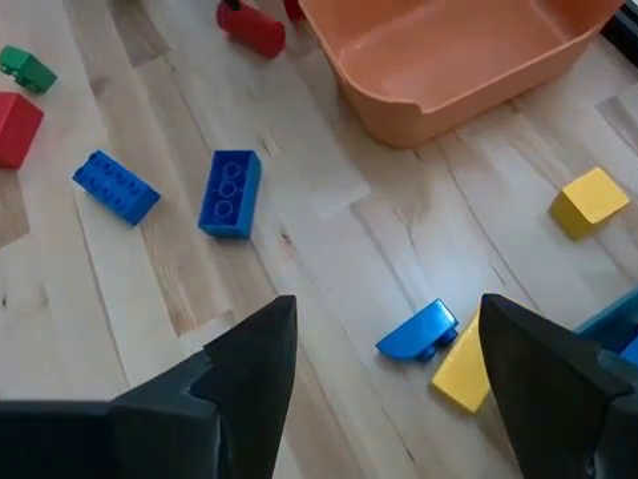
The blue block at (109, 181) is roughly 3.2cm across.
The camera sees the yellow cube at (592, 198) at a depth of 27.0cm.
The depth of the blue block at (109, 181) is 34.0cm.
